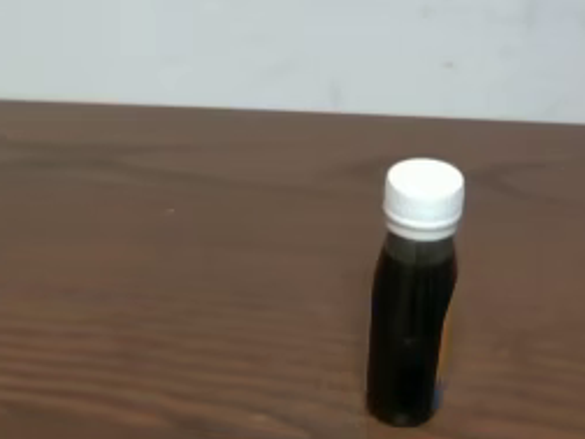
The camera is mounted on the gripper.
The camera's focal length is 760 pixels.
(1) Grasp planning: width of the white cap seen at (425, 182)?
Solution: From the image, the width of the white cap seen at (425, 182) is estimated at 0.029 m.
(2) How far is the white cap seen at (425, 182) from me, looking through this camera?
Solution: Relative to the camera, the white cap seen at (425, 182) sits at a depth of 0.280 m.
